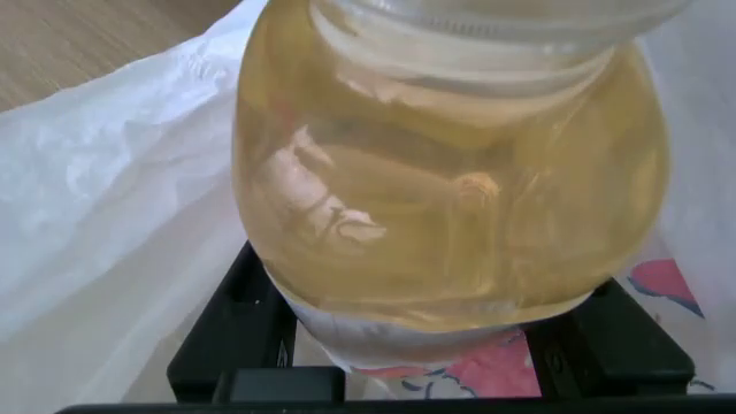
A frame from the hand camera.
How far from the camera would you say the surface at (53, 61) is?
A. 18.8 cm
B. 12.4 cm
A
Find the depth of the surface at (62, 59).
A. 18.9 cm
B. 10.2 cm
A
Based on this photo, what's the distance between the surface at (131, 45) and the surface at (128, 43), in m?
0.003 m
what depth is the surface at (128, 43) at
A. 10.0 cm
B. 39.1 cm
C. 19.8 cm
C
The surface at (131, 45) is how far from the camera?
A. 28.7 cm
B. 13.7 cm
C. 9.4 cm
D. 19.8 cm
D
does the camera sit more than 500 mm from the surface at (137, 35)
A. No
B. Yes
A
